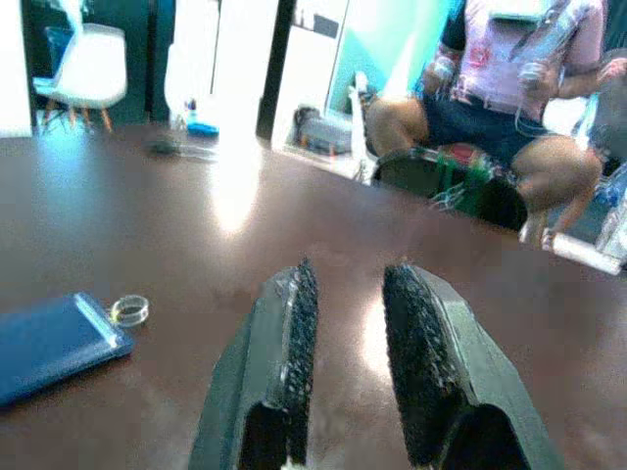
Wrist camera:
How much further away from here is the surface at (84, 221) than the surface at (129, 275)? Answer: about 6.9 cm
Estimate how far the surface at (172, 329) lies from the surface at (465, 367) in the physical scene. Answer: about 24.8 cm
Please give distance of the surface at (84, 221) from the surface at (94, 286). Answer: about 12.2 cm
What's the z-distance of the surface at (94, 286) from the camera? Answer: about 30.4 cm
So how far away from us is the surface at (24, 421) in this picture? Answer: about 19.9 cm
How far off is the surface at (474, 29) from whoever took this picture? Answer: about 127.7 cm
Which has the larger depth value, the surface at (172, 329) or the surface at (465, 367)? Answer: the surface at (172, 329)
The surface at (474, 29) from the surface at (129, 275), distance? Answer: about 134.8 cm
